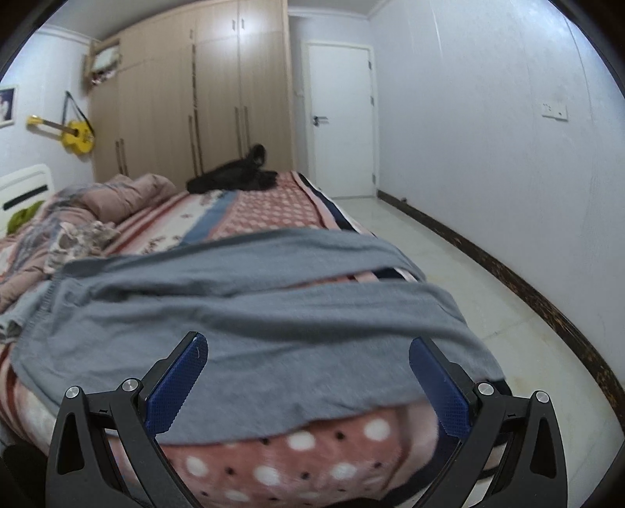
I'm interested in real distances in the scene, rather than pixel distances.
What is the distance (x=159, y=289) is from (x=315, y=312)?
9.11 inches

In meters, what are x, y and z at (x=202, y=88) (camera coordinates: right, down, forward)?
(-0.926, -1.569, 1.553)

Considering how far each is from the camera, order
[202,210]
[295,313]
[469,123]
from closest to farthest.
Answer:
[295,313]
[202,210]
[469,123]

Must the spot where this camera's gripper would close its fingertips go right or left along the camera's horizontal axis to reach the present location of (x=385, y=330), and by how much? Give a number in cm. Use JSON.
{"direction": "right", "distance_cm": 7.2}

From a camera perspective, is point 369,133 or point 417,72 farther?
point 369,133

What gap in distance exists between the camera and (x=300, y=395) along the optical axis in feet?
0.57

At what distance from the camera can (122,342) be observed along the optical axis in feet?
0.75

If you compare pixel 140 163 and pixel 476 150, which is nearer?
pixel 476 150

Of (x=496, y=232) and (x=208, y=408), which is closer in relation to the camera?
(x=208, y=408)

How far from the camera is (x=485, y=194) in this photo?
1.20m

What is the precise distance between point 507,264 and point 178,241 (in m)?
1.66

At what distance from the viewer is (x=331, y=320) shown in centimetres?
22.1

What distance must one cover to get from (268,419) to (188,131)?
227.7 centimetres

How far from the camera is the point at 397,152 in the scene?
2.22 m

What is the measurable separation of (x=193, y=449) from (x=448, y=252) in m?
1.75

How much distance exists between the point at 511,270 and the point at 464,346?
4.499 ft

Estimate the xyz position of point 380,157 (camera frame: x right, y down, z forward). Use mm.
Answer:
(896, -1318, 2626)

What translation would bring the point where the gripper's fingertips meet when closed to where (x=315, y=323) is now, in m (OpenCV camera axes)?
(0.007, 0.017, 0.093)

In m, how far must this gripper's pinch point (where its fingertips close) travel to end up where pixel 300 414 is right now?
0.08

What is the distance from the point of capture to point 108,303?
0.28 meters

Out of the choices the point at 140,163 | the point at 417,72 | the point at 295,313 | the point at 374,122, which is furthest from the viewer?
the point at 374,122

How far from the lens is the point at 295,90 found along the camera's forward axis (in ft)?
7.07

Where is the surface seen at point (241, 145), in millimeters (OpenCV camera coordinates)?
(-579, -1075, 1896)

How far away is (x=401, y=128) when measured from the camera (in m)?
2.01

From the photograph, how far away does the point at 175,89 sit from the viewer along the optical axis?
1484 mm

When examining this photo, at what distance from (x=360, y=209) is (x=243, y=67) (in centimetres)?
184.7

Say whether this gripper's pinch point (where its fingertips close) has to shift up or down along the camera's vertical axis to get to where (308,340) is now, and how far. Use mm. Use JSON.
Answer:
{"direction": "down", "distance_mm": 34}
